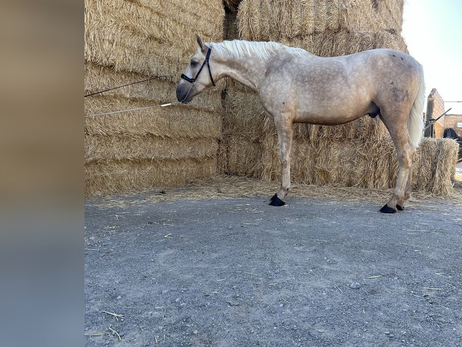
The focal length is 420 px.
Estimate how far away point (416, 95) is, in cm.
415.6
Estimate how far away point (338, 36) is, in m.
5.360
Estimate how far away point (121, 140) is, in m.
4.559
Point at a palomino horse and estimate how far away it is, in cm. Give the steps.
Location: (319, 93)
Edges: (190, 61), (421, 120)
Size in the image = sqrt((421 - 190)**2 + (120 - 61)**2) = 238 px
Actual size ~ 240.0 cm
Depth = focal length * actual size / size in the image = 420 * 240.0 / 238 = 423.5 cm
